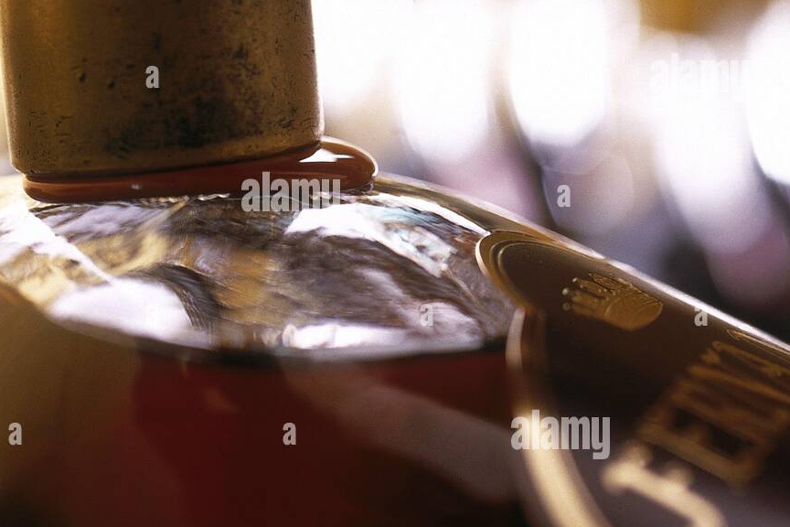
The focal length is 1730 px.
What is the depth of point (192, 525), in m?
0.158
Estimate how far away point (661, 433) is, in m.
0.164
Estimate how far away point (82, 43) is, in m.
0.177
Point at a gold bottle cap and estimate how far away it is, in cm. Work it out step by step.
Pixel: (159, 64)
Edge pixels: (5, 80), (314, 48)
Size in pixels = √((314 - 5)² + (80 - 48)²) = 311 px
Real size ≈ 3.2 cm
Depth = focal length · real size / size in pixels = 1730 · 3.2 / 311 = 17.8 cm
